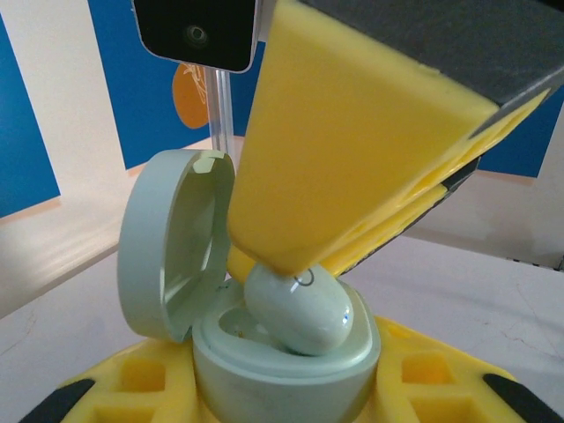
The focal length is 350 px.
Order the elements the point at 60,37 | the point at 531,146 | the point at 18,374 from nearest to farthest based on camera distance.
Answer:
1. the point at 18,374
2. the point at 60,37
3. the point at 531,146

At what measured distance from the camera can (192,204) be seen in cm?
8.3

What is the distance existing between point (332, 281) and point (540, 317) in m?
0.547

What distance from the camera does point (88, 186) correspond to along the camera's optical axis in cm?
57.6

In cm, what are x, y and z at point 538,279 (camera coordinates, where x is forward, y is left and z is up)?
(53.8, -40.2, -10.8)

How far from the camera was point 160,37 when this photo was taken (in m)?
0.123

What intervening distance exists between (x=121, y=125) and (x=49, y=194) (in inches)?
6.59

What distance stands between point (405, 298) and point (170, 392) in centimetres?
49.8

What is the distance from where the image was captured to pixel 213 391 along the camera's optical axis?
0.062 metres

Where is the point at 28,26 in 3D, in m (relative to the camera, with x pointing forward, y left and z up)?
(0.456, 0.337, 0.245)

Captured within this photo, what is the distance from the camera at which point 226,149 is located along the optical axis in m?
0.850

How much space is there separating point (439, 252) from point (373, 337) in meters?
0.602

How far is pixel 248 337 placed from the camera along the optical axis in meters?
0.067

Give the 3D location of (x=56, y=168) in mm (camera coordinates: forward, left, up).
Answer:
(524, 344, 64)

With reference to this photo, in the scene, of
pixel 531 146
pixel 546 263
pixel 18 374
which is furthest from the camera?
pixel 546 263

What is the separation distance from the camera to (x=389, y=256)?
59.9 cm

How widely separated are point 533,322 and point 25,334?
67.1 cm

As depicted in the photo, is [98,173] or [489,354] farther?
[98,173]

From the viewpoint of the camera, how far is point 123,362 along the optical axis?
66 millimetres

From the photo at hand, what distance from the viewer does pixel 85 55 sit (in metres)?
0.529

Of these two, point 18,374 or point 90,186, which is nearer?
point 18,374

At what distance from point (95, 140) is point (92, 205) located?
0.361 ft
